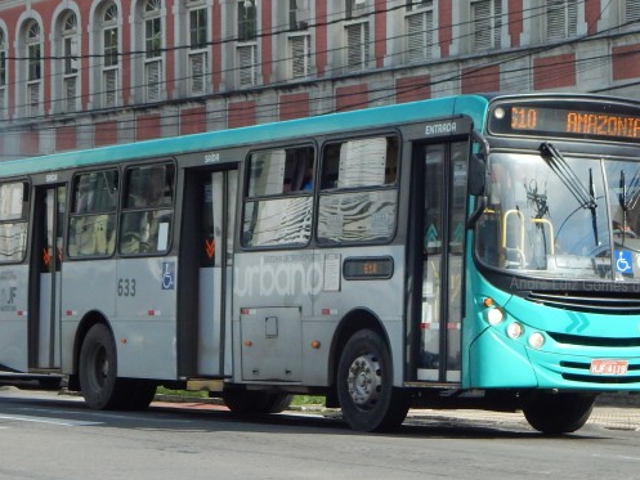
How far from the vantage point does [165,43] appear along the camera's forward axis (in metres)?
42.4

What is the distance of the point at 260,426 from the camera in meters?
21.0

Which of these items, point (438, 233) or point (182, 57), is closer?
point (438, 233)

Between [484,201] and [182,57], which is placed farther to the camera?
[182,57]

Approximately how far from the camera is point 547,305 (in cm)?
1791

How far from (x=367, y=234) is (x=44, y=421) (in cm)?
456

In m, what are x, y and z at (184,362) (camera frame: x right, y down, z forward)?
(-1.63, 1.48, 22.23)

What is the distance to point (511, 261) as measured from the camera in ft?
58.4

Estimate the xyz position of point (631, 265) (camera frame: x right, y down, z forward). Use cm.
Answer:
(308, 25, 1820)

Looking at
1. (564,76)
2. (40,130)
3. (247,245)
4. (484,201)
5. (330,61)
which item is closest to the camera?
(484,201)

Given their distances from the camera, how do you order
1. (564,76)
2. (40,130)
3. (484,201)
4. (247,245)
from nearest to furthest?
(484,201)
(247,245)
(564,76)
(40,130)

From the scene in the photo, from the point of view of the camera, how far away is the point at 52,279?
25.2 meters

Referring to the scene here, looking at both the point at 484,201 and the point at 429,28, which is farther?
the point at 429,28

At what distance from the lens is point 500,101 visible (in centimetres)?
1801

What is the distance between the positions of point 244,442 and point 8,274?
8.86 meters

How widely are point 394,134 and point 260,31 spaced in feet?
68.0

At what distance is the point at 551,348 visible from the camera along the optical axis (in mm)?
17965

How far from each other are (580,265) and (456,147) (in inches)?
67.3

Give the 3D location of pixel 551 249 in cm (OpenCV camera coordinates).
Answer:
(225, 9, 1790)

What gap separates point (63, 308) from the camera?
81.4 feet

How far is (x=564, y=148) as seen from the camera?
18.2 m

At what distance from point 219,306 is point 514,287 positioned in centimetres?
508

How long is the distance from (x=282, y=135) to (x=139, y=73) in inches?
909
